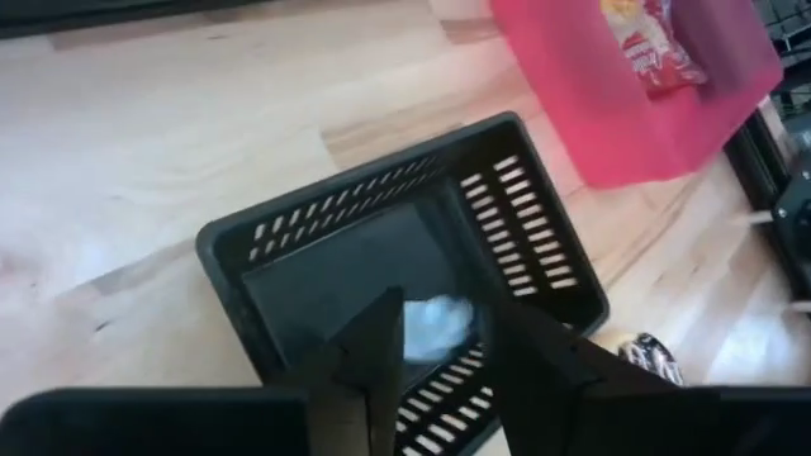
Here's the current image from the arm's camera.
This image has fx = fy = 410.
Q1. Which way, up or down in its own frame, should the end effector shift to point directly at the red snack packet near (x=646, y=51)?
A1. Up.

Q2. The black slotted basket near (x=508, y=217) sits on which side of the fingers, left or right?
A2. Right.

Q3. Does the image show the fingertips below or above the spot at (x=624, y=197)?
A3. Below.

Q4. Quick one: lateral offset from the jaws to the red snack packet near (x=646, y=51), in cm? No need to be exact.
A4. Right by 20 centimeters.

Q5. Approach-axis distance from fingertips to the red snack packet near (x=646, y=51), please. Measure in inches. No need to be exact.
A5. About 12 inches.

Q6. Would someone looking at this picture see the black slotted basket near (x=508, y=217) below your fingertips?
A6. No.

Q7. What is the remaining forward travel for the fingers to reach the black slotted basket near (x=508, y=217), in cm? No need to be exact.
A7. About 11 centimeters.

